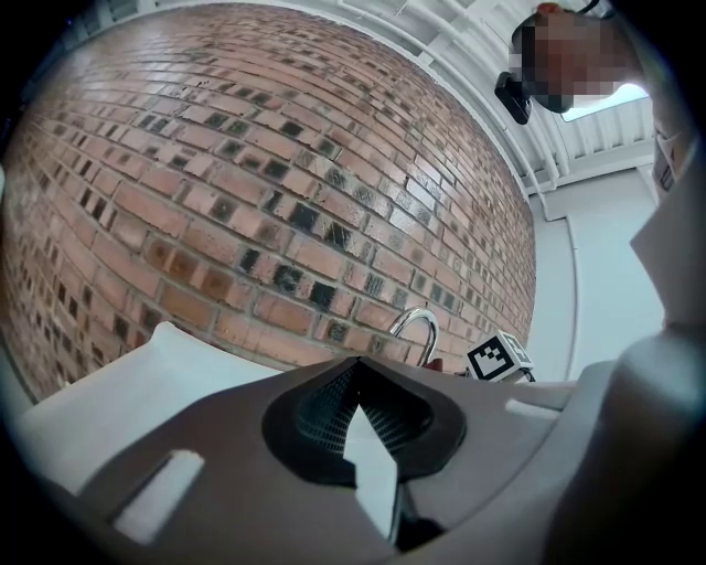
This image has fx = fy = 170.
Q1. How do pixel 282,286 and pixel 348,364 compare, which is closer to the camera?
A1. Pixel 348,364.

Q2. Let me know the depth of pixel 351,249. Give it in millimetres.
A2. About 345mm.

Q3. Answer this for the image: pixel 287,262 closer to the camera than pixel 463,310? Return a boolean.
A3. True

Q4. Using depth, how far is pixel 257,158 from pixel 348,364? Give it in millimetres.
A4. About 395mm.

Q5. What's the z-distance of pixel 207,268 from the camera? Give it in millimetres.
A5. About 237mm.

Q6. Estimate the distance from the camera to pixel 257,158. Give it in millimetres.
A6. About 266mm.

